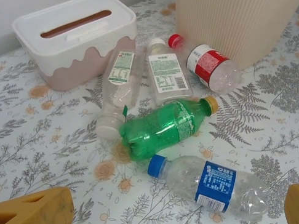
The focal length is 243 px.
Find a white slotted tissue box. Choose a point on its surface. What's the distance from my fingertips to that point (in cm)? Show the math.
Where the fingertips would meet: pixel (178, 197), depth ~ 9.3 cm
White slotted tissue box: pixel (75, 30), depth ~ 40.6 cm
Forward = object depth - fingertip depth = 40.6 - 9.3 = 31.3 cm
Right of the fingertips ~ -16.8 cm
Down from the fingertips ~ -16.5 cm
Total distance = sqrt(forward**2 + right**2 + down**2) = sqrt(31.3**2 + (-16.8)**2 + (-16.5)**2) = 39.2 cm
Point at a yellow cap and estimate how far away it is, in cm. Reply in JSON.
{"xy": [211, 105], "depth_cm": 38.8}
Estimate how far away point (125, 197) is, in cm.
33.2
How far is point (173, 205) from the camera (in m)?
0.332
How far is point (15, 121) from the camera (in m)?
0.388
